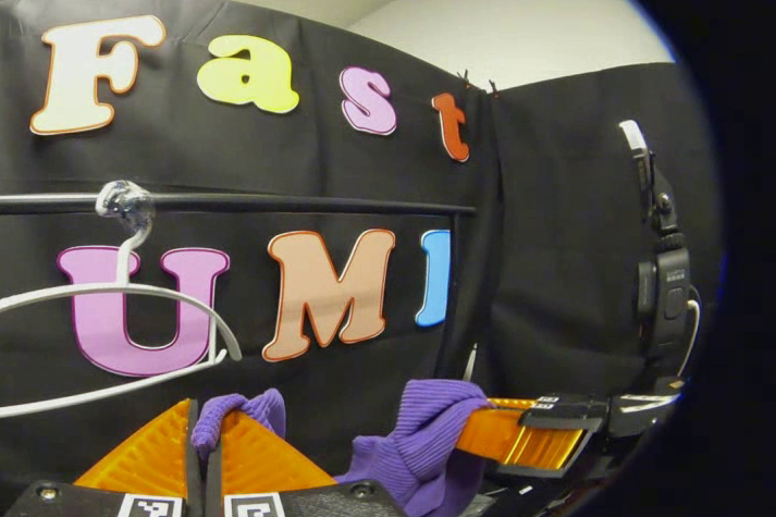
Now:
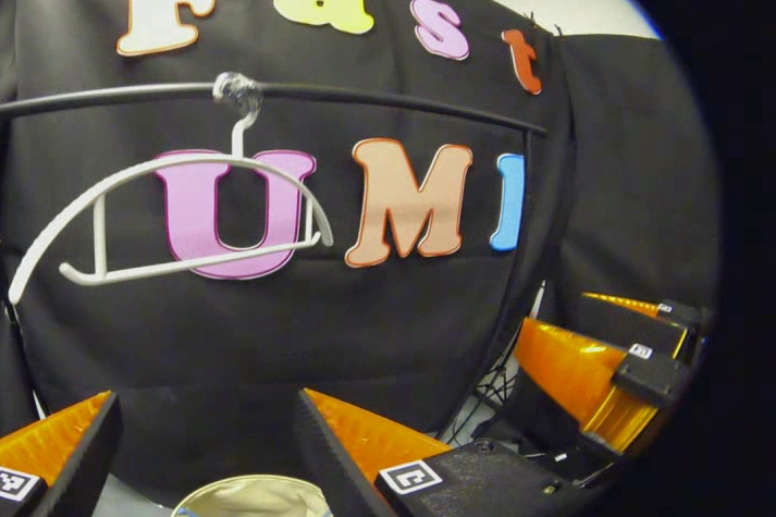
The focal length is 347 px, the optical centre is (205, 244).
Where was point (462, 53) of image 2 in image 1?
[388, 128]
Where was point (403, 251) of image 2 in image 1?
[323, 342]
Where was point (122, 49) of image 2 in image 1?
[35, 127]
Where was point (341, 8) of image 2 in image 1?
[267, 84]
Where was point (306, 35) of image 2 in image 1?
[227, 115]
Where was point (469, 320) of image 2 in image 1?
[399, 397]
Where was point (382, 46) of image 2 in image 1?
[306, 125]
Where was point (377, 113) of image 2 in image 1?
[296, 201]
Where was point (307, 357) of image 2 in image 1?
hidden
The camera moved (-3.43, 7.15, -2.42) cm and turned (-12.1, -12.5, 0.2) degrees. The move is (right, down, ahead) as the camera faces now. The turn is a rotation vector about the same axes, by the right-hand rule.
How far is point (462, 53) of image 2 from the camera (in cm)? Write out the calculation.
In image 1: (388, 128)
Lens distortion: too large to triangulate
Depth by eye ≈ 55.9 cm
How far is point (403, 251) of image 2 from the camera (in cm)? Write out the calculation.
In image 1: (323, 342)
Lens distortion: too large to triangulate
Depth by eye ≈ 65.2 cm
